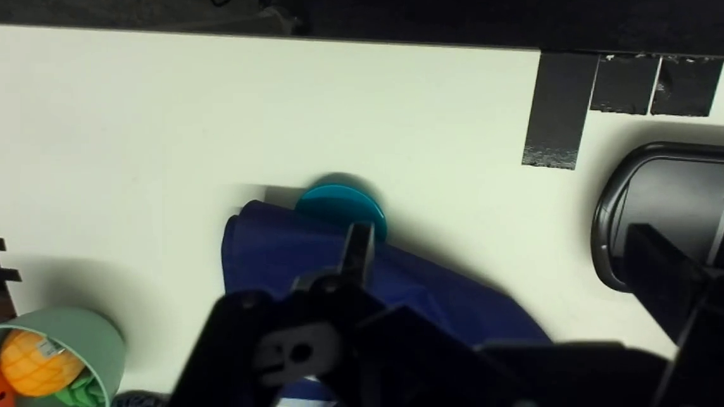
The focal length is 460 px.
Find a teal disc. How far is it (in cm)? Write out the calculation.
Pixel: (342, 200)
Edges: (305, 192), (386, 221)
Apparent size = √((386 − 305)² + (221 − 192)²) = 86 px
Actual size ≈ 8.8 cm
Distance from the camera = focal length × actual size / apparent size = 460 × 8.8 / 86 = 47.1 cm
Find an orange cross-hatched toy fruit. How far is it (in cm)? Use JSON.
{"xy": [41, 369], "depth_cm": 53.8}
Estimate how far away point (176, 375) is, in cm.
62.3
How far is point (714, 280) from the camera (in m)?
0.12
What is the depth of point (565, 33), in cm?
109.1
